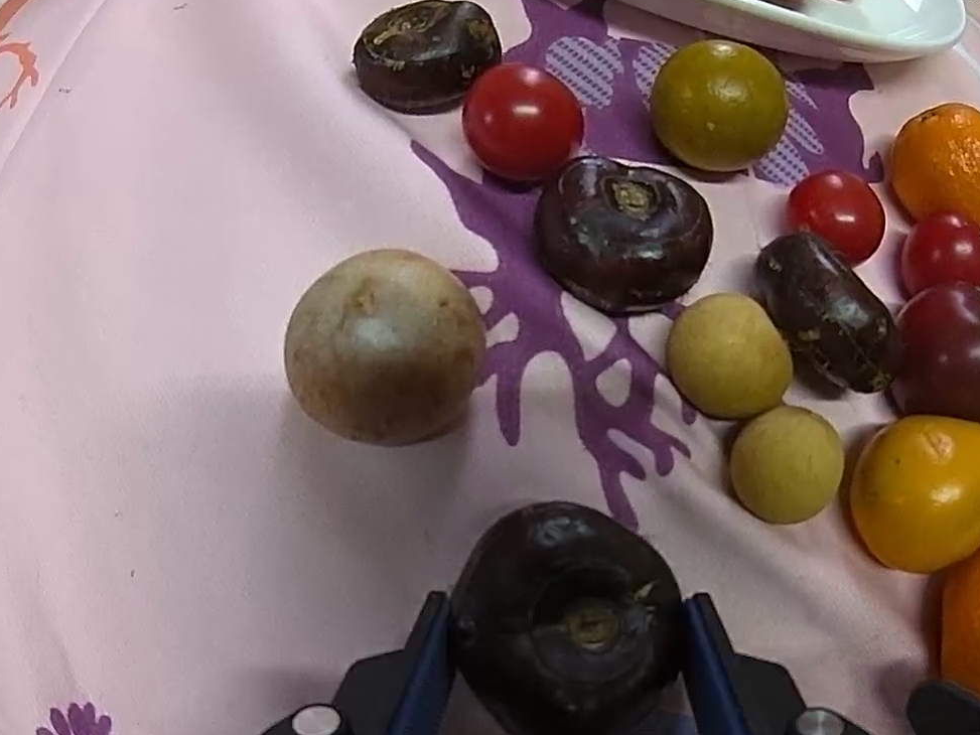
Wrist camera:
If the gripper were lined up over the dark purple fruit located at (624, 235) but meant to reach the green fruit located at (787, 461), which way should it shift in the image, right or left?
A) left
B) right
B
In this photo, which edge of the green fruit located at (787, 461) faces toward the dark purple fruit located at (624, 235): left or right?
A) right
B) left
B
